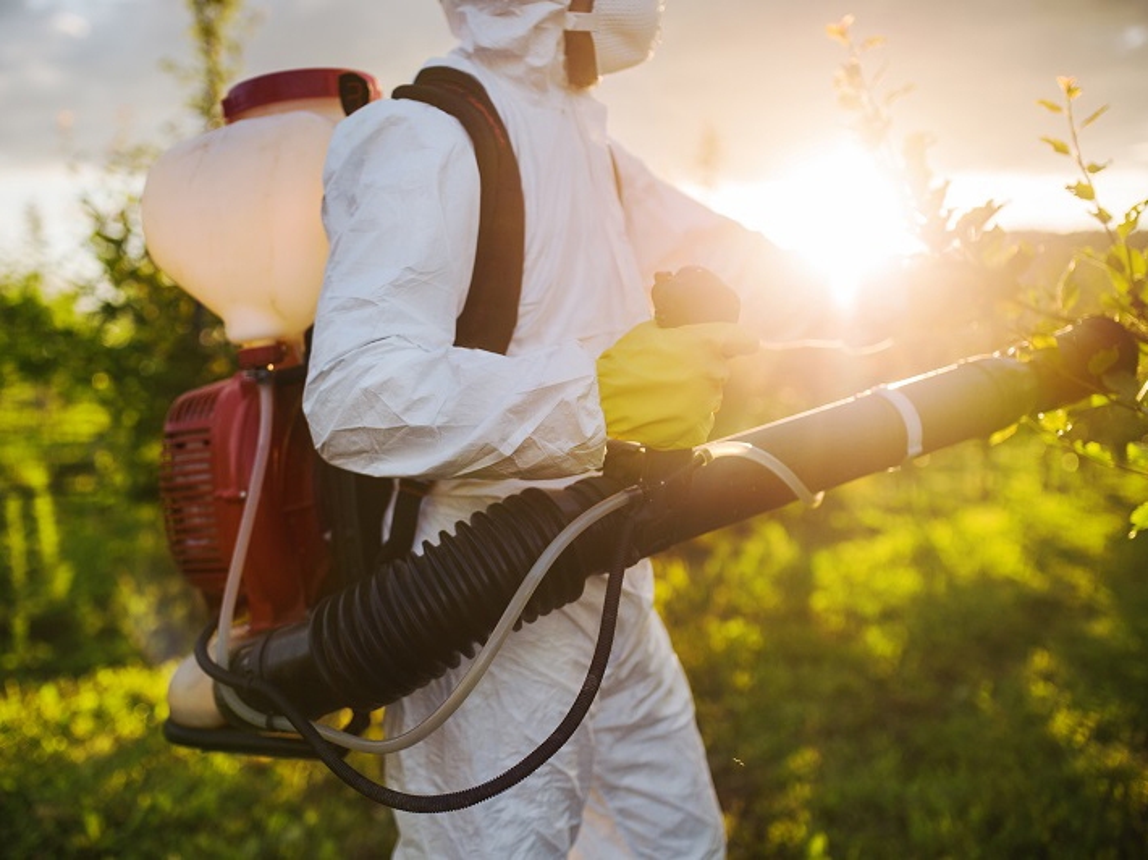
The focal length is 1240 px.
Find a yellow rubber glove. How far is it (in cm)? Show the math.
Position in the image: (668, 382)
Endpoints: (607, 424), (744, 330)
Span in the image = √((744 - 607)² + (424 - 330)²) = 166 px
Real span ≈ 17.9 cm
Distance = focal length · real span / span in the image = 1240 · 17.9 / 166 = 133.7 cm
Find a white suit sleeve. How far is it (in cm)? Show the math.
Position in the image: (414, 314)
Endpoints: (353, 117), (485, 476)
Span in the image = √((485 - 353)² + (476 - 117)²) = 382 px
Real span ≈ 41.3 cm
Distance = focal length · real span / span in the image = 1240 · 41.3 / 382 = 134.1 cm
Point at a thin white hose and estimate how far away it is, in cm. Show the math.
Position in the image: (244, 521)
Endpoints: (219, 663), (270, 382)
Span in the image = √((270 - 219)² + (663 - 382)²) = 286 px
Real span ≈ 36.6 cm
Distance = focal length · real span / span in the image = 1240 · 36.6 / 286 = 158.7 cm
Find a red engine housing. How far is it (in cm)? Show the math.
Position in the image: (222, 497)
Endpoints: (219, 383), (274, 626)
Span in the image = √((274 - 219)² + (626 - 383)²) = 249 px
Real span ≈ 33.7 cm
Distance = focal length · real span / span in the image = 1240 · 33.7 / 249 = 167.8 cm
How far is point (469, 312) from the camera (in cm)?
151.4
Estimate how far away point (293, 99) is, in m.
1.695
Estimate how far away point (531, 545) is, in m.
1.395
